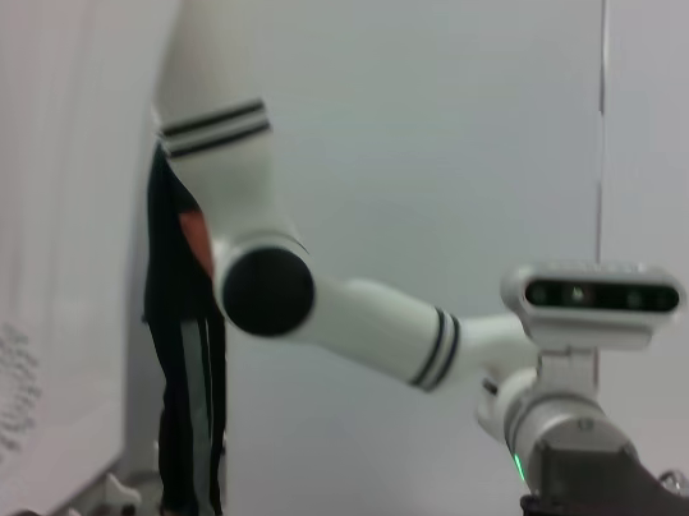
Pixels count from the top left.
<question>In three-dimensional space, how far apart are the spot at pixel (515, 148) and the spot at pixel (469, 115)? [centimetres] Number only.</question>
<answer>6.0</answer>
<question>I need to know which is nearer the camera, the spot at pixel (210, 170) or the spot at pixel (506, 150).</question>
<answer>spot at pixel (210, 170)</answer>
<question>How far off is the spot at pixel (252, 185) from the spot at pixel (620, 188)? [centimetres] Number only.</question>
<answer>45.2</answer>
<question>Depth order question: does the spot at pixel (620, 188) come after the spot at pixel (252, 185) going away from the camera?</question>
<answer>Yes.</answer>
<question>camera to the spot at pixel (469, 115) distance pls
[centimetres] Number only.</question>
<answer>82.1</answer>
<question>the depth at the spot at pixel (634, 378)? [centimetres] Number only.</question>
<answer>82.8</answer>
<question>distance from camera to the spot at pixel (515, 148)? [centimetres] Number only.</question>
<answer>81.9</answer>
